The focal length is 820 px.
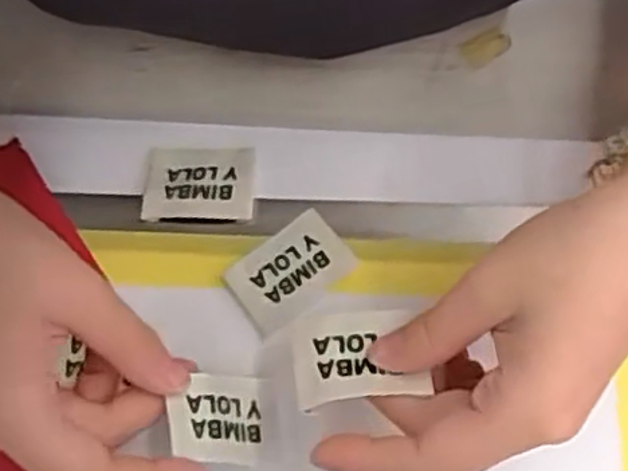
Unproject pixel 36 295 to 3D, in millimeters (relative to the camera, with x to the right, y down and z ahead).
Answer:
(-93, 19, 297)

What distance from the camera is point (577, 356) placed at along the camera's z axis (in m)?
0.254

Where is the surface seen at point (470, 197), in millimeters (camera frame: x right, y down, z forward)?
(72, -17, 372)

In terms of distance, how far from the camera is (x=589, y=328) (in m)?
0.254

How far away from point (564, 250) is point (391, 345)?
70 mm

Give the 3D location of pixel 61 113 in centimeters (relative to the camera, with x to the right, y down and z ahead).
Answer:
(-12.4, -6.2, 42.1)

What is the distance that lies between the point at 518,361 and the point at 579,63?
0.690 ft

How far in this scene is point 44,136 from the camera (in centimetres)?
40.9

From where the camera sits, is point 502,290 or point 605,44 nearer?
point 502,290

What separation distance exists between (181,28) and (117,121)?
55 millimetres

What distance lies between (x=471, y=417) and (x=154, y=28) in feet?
0.805

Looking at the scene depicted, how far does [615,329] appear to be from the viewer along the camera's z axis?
25.5cm

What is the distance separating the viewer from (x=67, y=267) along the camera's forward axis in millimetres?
307

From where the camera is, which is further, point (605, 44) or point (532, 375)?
point (605, 44)

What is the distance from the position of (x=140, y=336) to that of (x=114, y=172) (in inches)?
4.29

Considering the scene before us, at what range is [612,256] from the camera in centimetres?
25.7

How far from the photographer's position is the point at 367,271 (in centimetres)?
36.1

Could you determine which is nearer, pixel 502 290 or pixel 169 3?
pixel 502 290

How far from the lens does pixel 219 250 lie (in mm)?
373

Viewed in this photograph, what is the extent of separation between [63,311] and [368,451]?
115mm

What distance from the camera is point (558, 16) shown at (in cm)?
42.0
